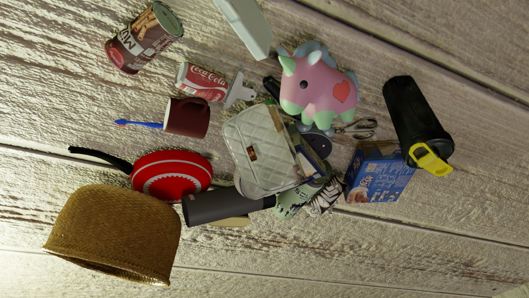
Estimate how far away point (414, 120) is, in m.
0.718
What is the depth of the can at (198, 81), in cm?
74.0
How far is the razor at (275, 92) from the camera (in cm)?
80.3
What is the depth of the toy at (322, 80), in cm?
74.2
